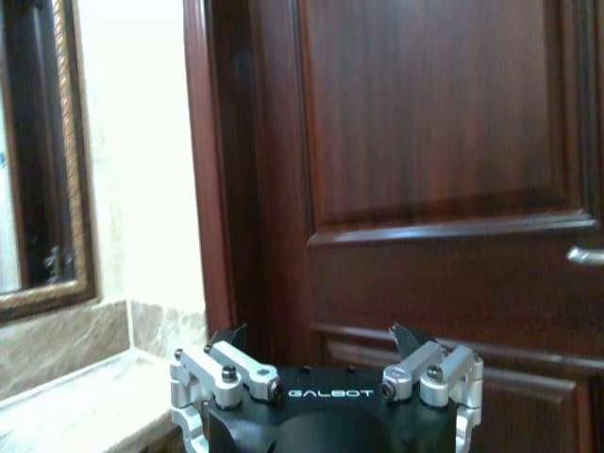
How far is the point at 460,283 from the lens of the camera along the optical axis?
1.503 ft

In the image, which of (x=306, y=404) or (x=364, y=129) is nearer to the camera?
(x=306, y=404)

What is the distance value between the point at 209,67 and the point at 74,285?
0.540 m

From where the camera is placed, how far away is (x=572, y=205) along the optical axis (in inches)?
14.83

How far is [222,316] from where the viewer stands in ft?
2.047

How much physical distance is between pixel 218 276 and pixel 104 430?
0.907ft

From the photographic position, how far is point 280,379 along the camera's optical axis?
13.4 centimetres

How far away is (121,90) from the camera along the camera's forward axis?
0.869 m

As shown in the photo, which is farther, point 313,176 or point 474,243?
point 313,176

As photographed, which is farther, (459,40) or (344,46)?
(344,46)

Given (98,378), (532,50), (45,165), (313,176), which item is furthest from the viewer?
(45,165)

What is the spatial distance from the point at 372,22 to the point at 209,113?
0.327 m

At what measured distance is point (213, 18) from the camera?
612mm

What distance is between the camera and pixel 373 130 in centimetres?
52.5

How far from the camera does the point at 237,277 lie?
0.634 meters

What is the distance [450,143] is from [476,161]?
4.0cm

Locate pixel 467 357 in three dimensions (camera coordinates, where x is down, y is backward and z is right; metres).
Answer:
(0.048, -0.154, 0.080)

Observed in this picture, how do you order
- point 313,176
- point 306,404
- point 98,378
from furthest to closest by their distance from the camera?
point 98,378 > point 313,176 > point 306,404

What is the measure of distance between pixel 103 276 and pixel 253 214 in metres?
0.480

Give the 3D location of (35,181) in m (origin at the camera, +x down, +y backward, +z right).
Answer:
(-0.175, -1.485, -1.313)

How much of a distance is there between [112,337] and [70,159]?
362 mm

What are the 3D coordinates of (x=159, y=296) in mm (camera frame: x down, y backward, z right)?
(126, -775, -370)

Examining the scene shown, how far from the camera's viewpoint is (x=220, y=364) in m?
0.141
